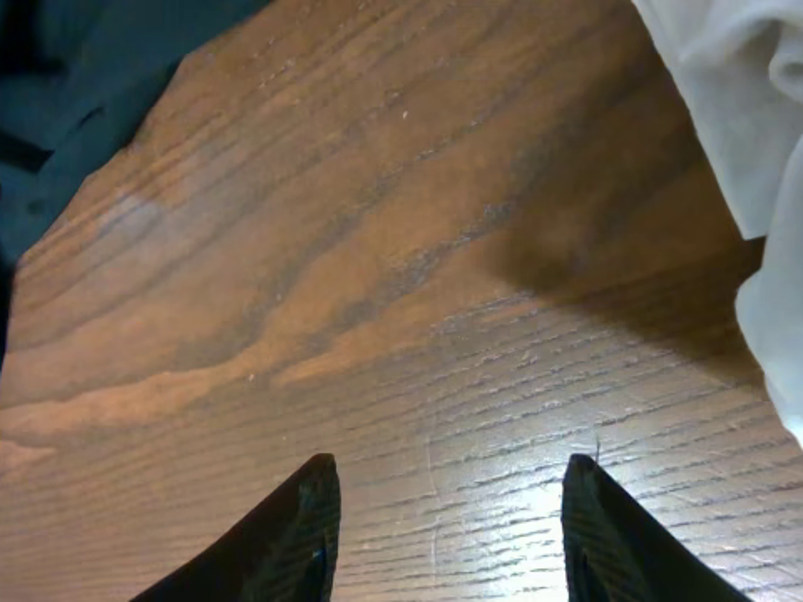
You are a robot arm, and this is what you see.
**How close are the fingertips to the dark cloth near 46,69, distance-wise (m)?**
0.23 m

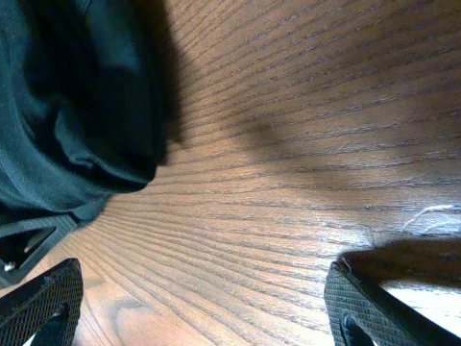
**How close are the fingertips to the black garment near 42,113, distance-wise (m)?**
0.10 m

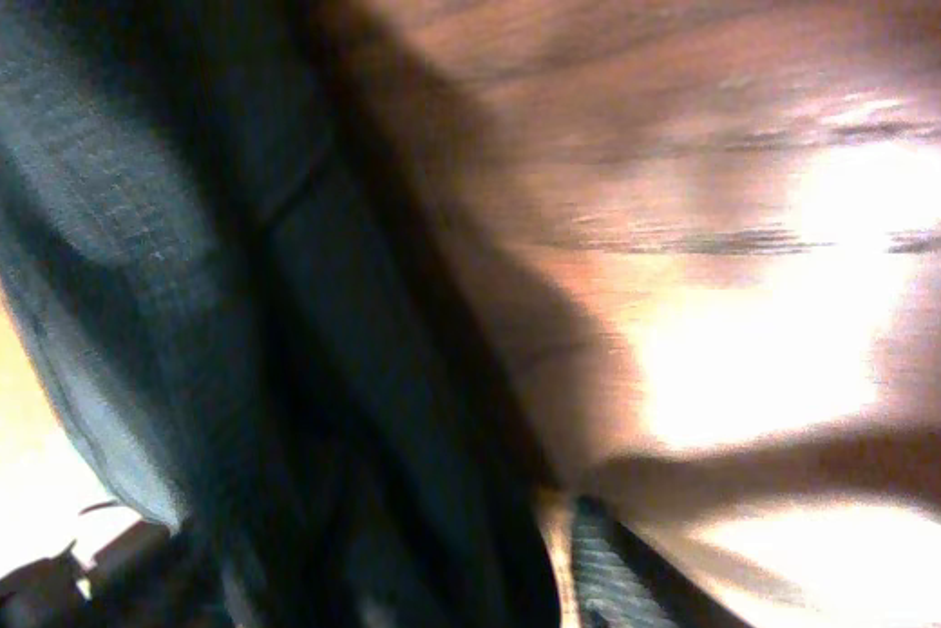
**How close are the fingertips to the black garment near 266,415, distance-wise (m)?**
0.04 m

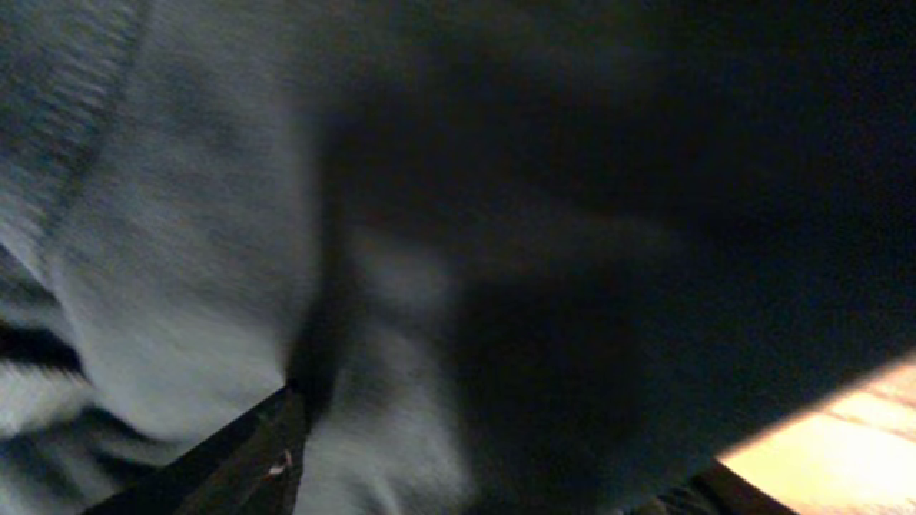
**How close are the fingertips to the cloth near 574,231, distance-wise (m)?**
0.05 m

